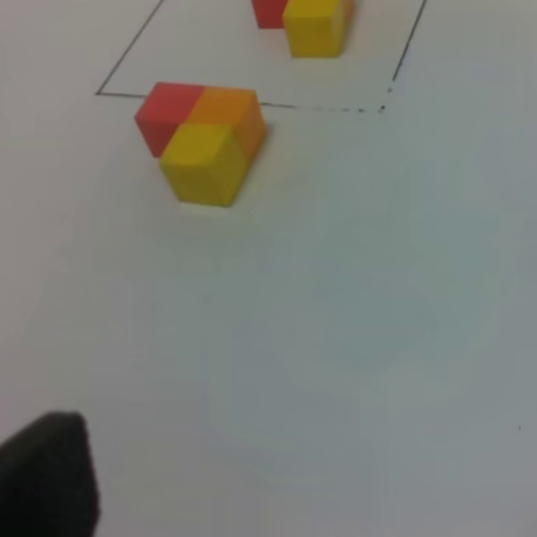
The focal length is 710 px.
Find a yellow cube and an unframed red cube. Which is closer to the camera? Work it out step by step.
Yellow cube: at (314, 14), depth ≈ 56.7 cm
Unframed red cube: at (168, 106), depth ≈ 51.4 cm
Compare the depths: 51.4 < 56.7
Closer to the camera: unframed red cube
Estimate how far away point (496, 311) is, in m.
0.424
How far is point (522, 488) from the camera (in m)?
0.359
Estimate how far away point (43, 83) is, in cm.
62.3
